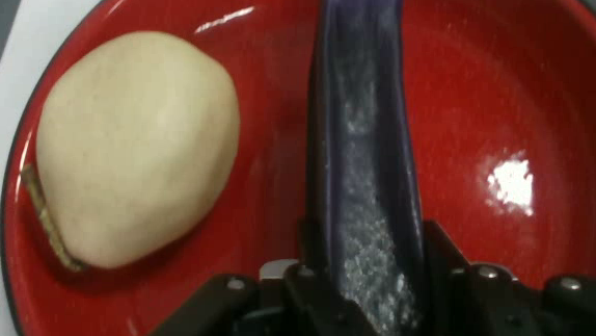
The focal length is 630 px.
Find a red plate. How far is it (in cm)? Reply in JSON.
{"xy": [513, 68], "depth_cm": 26.2}
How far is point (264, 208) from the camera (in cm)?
26.3
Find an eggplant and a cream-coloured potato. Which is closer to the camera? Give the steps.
Eggplant: pixel (366, 152), depth ~ 18.6 cm
Cream-coloured potato: pixel (137, 162), depth ~ 21.1 cm
Depths: 18.6 < 21.1
Closer: eggplant
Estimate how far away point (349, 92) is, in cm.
19.4
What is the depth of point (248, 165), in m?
0.270
